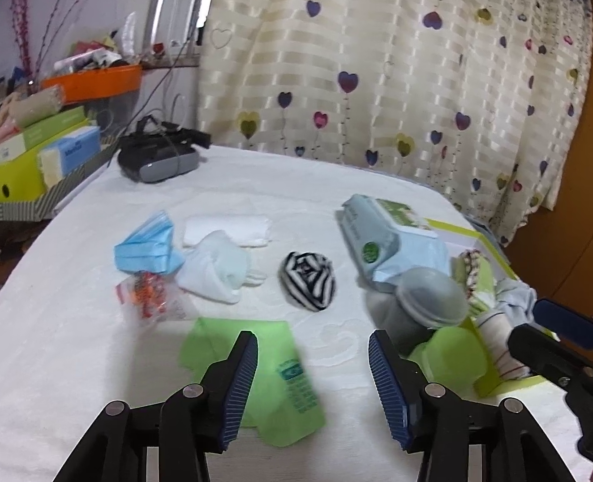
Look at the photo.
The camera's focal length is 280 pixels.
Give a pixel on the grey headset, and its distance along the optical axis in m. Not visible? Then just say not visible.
(x=157, y=158), 0.388 meters

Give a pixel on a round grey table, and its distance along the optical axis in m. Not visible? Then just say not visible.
not visible

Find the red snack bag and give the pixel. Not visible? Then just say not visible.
(x=148, y=295)

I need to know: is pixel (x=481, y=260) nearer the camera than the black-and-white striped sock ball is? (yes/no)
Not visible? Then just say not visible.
No.

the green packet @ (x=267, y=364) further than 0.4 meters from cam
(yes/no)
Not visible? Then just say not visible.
No.

